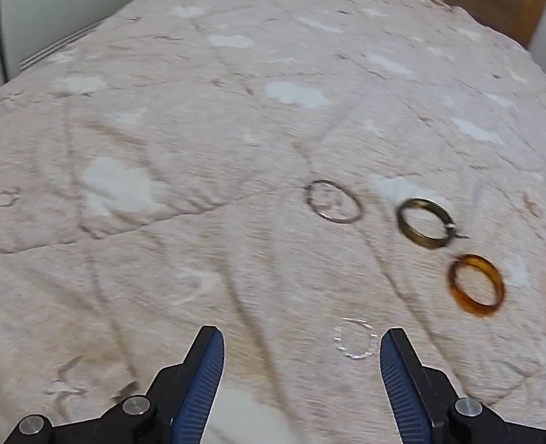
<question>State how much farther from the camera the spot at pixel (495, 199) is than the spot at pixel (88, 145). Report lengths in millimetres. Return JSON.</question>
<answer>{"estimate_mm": 68}</answer>
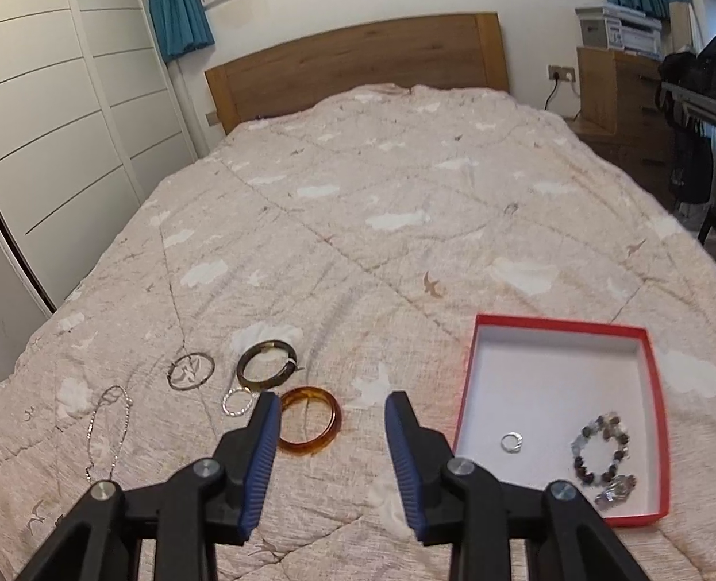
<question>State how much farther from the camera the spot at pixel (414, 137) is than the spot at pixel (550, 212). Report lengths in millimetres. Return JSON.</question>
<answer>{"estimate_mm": 463}</answer>
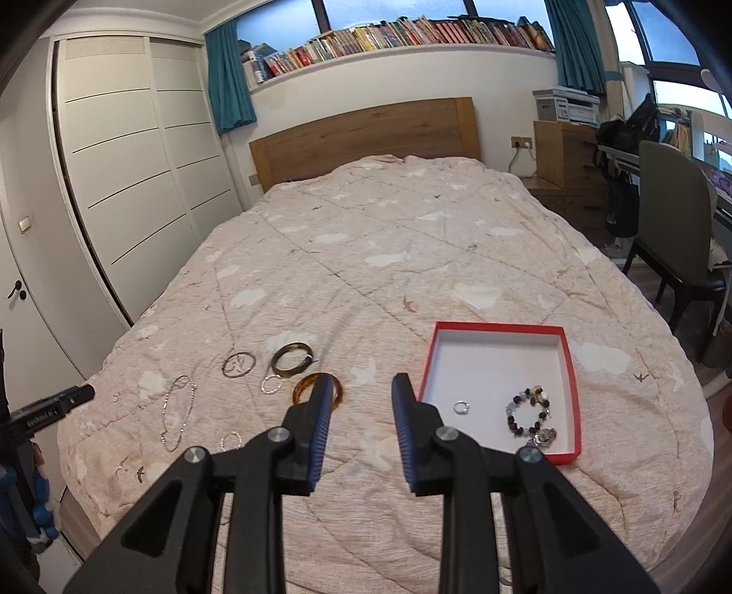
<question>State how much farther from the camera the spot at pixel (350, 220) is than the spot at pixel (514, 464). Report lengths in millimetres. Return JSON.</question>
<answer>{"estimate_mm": 937}</answer>
